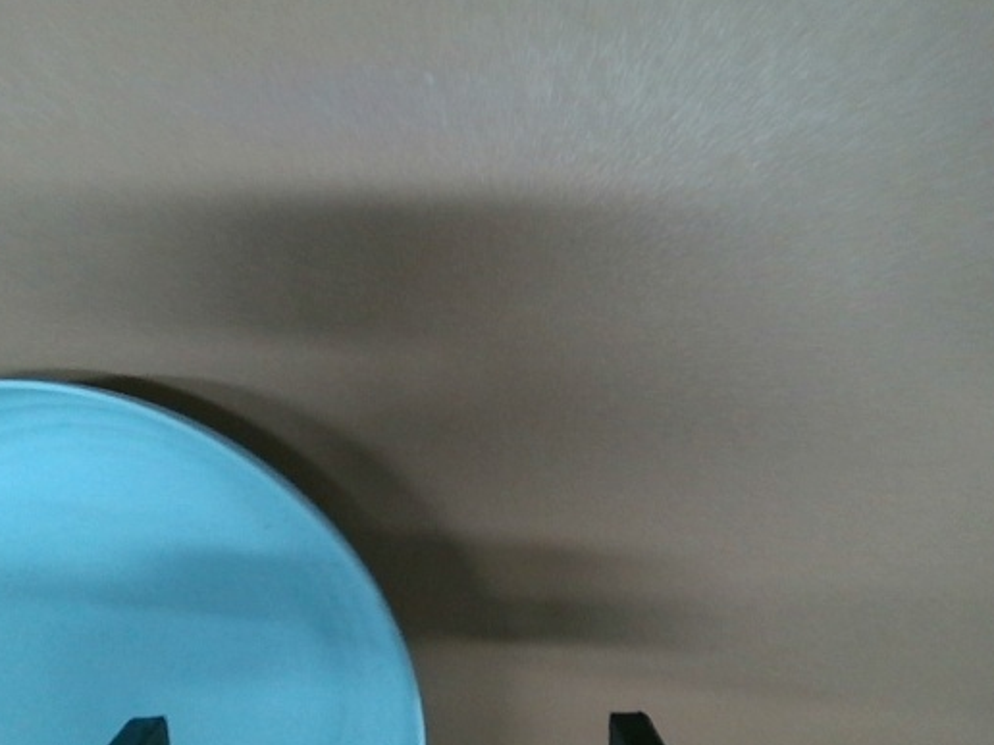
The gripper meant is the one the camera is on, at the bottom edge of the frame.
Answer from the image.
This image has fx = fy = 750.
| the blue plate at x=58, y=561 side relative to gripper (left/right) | Left. |
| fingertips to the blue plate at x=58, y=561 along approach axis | 6.1 cm. |
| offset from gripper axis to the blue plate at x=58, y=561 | Left: 10.3 cm, up: 2.1 cm. |
